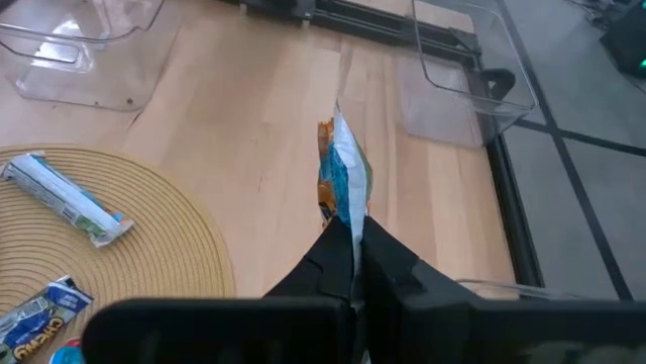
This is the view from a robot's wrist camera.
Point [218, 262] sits 0.325 metres from the camera.
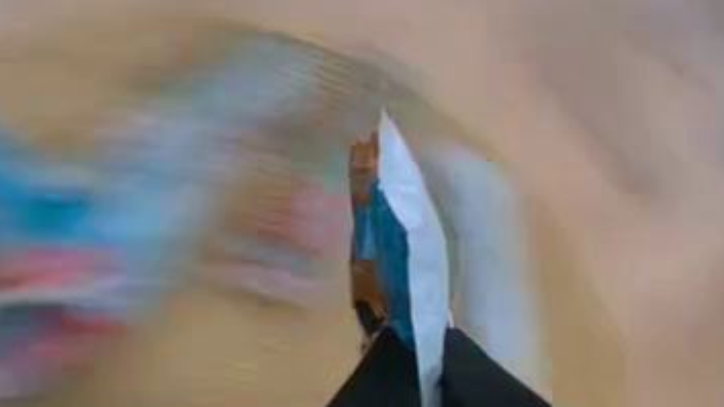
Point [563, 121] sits 0.373 metres from the camera.
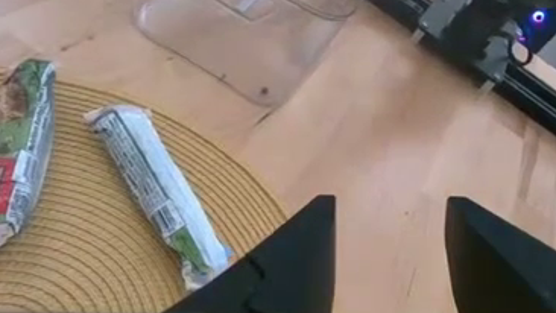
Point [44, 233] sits 0.281 metres from the camera.
